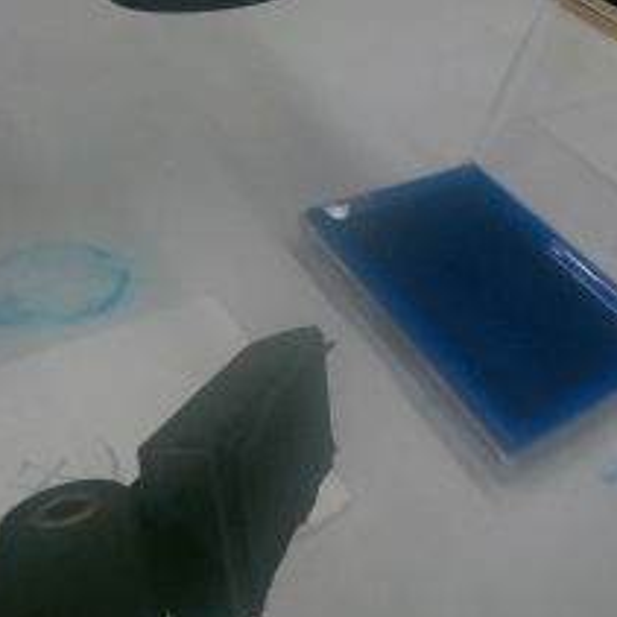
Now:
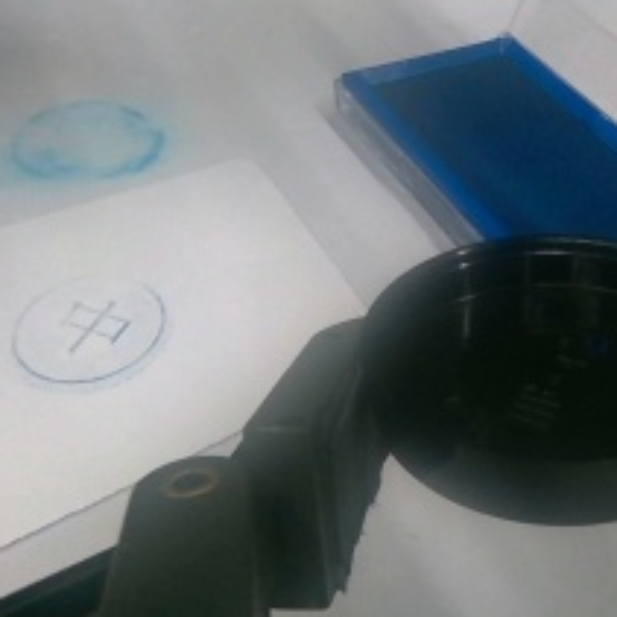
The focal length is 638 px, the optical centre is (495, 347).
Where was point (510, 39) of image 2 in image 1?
[472, 166]
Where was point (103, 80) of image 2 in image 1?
[72, 219]
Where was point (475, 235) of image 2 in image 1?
[433, 374]
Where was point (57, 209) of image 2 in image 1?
[13, 358]
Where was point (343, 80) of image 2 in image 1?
[308, 215]
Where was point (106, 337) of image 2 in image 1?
hidden
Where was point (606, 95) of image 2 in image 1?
[569, 215]
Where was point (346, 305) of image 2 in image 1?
hidden
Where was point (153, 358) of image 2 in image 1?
hidden
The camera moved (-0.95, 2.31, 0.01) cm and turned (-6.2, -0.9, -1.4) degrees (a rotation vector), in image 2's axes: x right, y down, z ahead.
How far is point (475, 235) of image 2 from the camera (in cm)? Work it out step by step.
In image 1: (433, 374)
Lens distortion: small
Without the rotation = (433, 374) rotated by (6.2, 0.9, 1.4) degrees = (443, 303)
Disparity in y = 303 - 235 = 68 px
Pixels from centre = 303 - 347 = -44 px
Depth = (focal length * move down - pixels from centre * move ahead) / disparity = (638 * 2.31 - (-44) * 0.01) / 68 = (1473.78 - (-0.44)) / 68 = 1474.22 / 68 = 21.7 cm
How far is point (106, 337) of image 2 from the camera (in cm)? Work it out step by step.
In image 1: hidden, so can't triangulate
Depth by eye ≈ 18.0 cm
